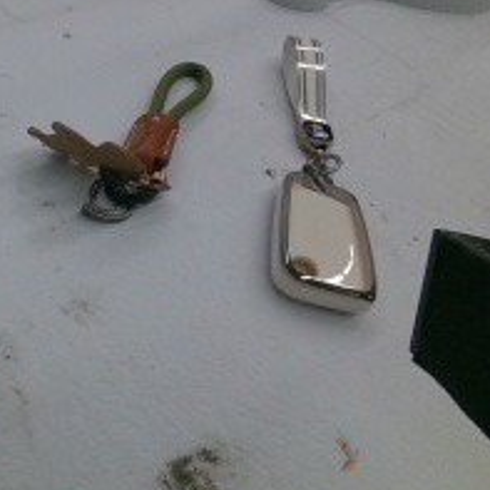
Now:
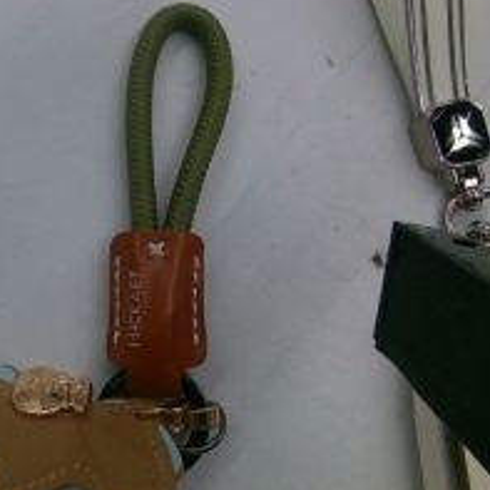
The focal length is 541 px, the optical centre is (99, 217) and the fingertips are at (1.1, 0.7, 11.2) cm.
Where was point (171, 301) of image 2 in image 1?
[157, 136]
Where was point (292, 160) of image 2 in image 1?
[233, 129]
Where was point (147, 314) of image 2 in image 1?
[144, 137]
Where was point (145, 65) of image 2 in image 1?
[169, 79]
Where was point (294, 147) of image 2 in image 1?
[235, 124]
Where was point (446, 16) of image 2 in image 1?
[315, 92]
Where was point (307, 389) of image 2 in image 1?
[217, 205]
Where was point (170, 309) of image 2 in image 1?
[156, 139]
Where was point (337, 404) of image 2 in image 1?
[232, 215]
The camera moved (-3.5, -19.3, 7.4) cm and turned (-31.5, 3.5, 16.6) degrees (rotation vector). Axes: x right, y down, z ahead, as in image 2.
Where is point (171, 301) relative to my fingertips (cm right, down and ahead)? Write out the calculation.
Match in image 1: (157, 136)
Lens distortion: small
Without the rotation = (157, 136) rotated by (31.5, -3.5, -16.6) degrees = (50, -245)
Disparity in y = -245 - 301 = -546 px
Pixels from centre = -245 - 217 = -462 px
Depth = (focal length * move down - pixels from centre * move ahead) / disparity = (541 * (-19.3) - (-462) * 7.4) / (-546) = (-10441.3 - (-3418.8)) / (-546) = -7022.5 / (-546) = 12.9 cm
Right of the camera = (x - centre x) * depth / focal length = (171 - 99) * 12.9 / 541 = 1.7 cm
Down from the camera = (y - centre y) * depth / focal length = (301 - 217) * 12.9 / 541 = 2.0 cm
Offset = (right, down, depth) - fingertips = (1.7, 2.0, 12.9) - (1.1, 0.7, 11.2) = (0.6, 1.3, 1.7) cm
Between the fingers? maybe
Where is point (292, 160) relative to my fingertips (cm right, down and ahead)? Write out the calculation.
Match in image 1: (233, 129)
Lens distortion: small
Without the rotation = (233, 129) rotated by (31.5, -3.5, -16.6) degrees = (143, -287)
Disparity in y = -287 - 160 = -447 px
Pixels from centre = -287 - 217 = -504 px
Depth = (focal length * move down - pixels from centre * move ahead) / disparity = (541 * (-19.3) - (-504) * 7.4) / (-447) = (-10441.3 - (-3729.6)) / (-447) = -6711.7 / (-447) = 15.0 cm
Right of the camera = (x - centre x) * depth / focal length = (292 - 99) * 15.0 / 541 = 5.4 cm
Down from the camera = (y - centre y) * depth / focal length = (160 - 217) * 15.0 / 541 = -1.6 cm
Offset = (right, down, depth) - fingertips = (5.4, -1.6, 15.0) - (1.1, 0.7, 11.2) = (4.3, -2.3, 3.8) cm
Between the fingers? no
